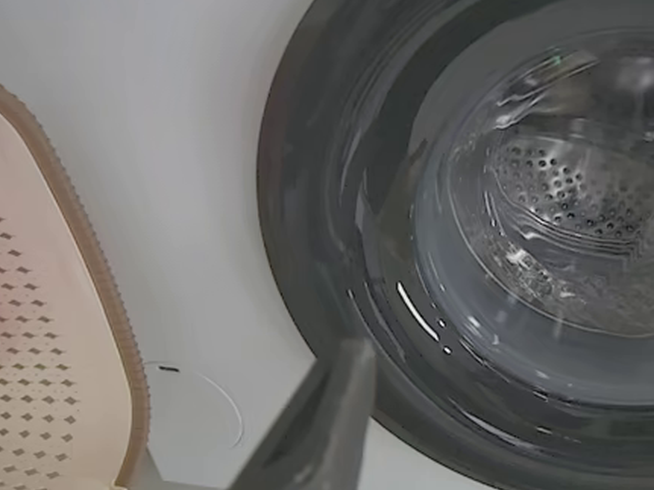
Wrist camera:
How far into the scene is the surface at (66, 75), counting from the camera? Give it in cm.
approx. 57.1cm
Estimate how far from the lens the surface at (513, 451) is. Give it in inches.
approx. 23.1in
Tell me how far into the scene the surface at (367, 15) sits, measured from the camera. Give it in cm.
approx. 44.5cm
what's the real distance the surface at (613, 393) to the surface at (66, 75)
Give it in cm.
approx. 46.3cm
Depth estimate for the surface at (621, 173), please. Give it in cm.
approx. 49.4cm
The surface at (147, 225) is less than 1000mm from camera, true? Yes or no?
yes
